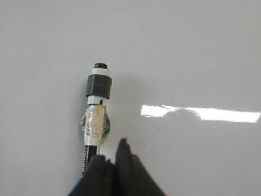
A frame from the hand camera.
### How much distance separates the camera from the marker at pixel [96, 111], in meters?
0.338 m.

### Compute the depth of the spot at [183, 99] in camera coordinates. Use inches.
14.5 in.

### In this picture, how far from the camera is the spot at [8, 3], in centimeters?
37.2 cm.

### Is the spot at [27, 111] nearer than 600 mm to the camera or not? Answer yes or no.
Yes.

